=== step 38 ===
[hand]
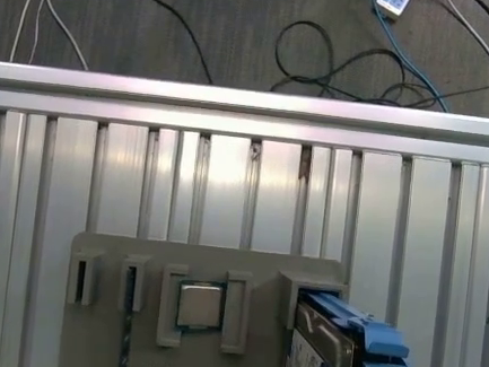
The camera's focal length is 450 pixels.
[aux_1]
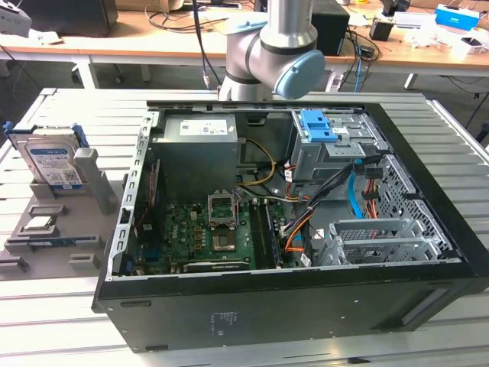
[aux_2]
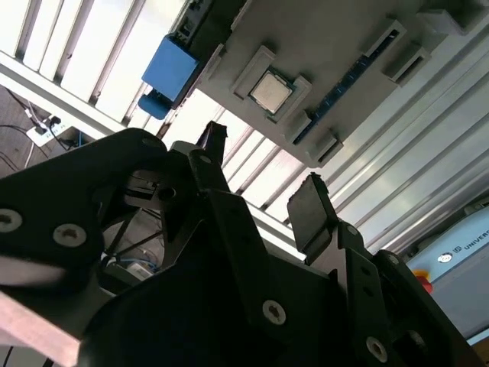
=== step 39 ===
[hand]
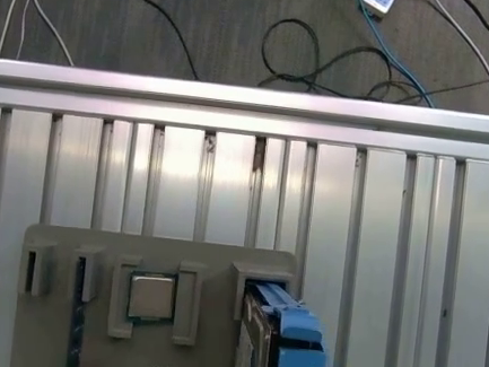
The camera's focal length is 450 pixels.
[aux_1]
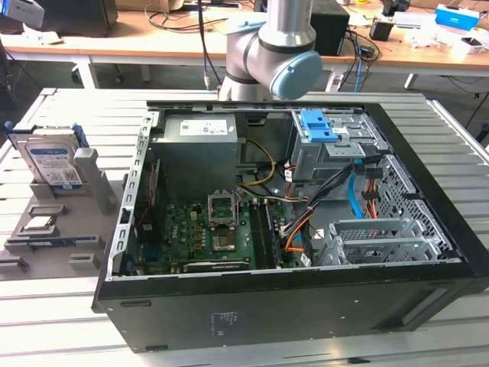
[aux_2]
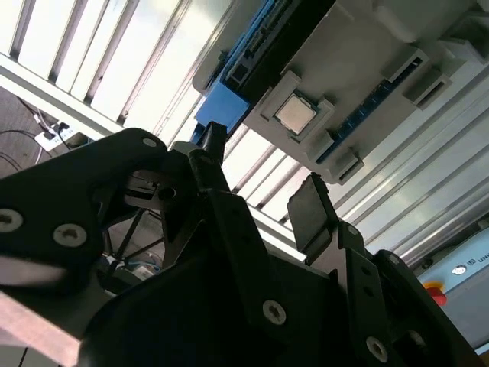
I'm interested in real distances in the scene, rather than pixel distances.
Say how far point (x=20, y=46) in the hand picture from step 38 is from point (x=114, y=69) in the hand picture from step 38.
~25.9 cm
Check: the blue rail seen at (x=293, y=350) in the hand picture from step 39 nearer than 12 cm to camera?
Nope
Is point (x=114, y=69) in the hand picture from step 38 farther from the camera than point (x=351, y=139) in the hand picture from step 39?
Yep
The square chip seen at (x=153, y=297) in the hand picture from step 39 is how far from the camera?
~31.9 cm
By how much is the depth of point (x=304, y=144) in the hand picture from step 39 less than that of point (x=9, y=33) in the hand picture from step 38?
82.8 cm
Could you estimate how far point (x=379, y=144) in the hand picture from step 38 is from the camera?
~36.1 cm
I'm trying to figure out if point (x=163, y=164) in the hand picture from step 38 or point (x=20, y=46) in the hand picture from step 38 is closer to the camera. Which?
Point (x=163, y=164) in the hand picture from step 38
